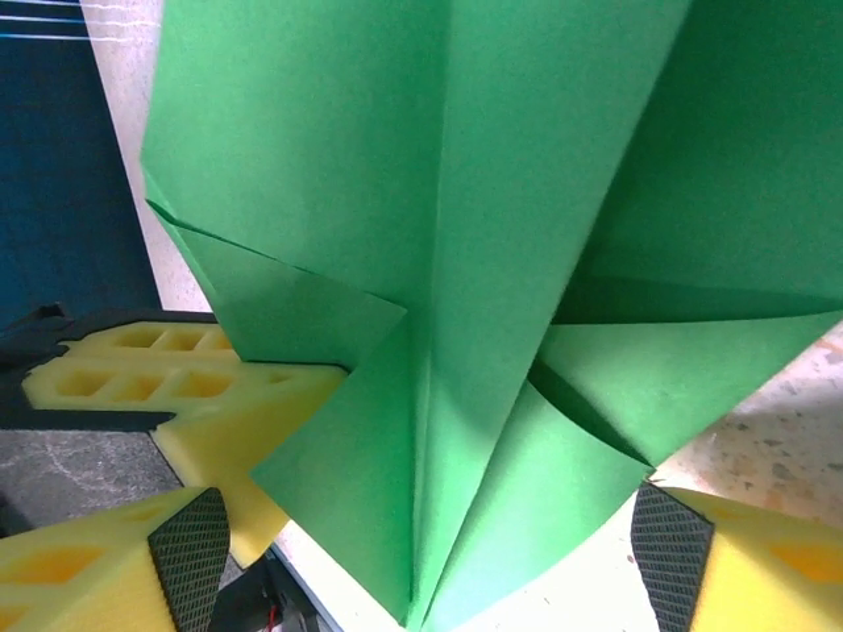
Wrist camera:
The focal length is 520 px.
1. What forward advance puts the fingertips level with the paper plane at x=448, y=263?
1.6 cm
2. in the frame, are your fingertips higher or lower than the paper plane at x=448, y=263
lower
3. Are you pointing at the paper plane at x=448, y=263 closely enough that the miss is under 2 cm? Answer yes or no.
no
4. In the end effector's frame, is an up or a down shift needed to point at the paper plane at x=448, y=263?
up
